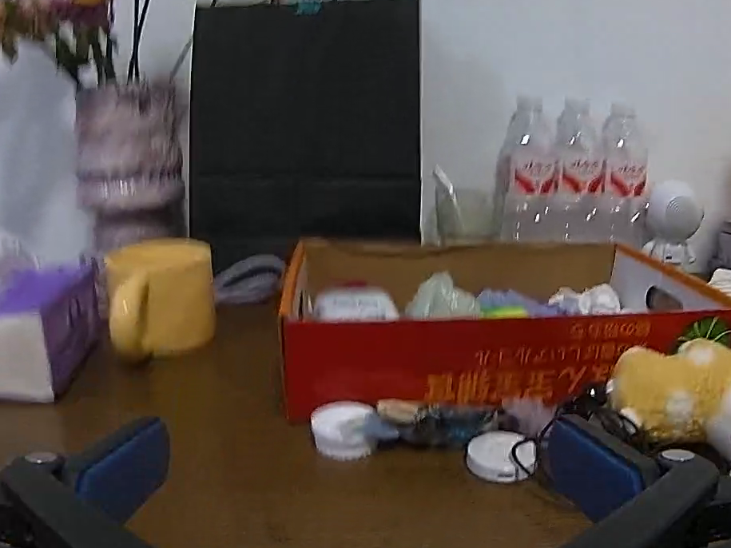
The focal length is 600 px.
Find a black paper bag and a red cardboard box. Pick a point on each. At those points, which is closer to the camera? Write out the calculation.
Black paper bag: pixel (303, 97), depth: about 61.6 cm
Red cardboard box: pixel (423, 360), depth: about 36.1 cm
Compare the depths: 36.1 < 61.6
Answer: red cardboard box
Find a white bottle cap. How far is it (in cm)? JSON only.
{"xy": [490, 462], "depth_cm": 31.0}
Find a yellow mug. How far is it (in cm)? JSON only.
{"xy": [156, 281], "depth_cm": 45.9}
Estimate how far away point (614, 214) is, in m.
0.701
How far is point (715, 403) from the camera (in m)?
0.301
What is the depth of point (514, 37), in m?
0.694
